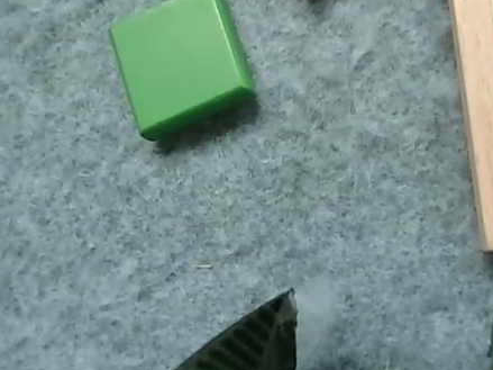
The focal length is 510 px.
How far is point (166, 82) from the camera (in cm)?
14.3
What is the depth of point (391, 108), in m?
0.140
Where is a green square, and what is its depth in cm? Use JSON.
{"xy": [181, 60], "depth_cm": 14.3}
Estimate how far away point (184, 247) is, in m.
0.148
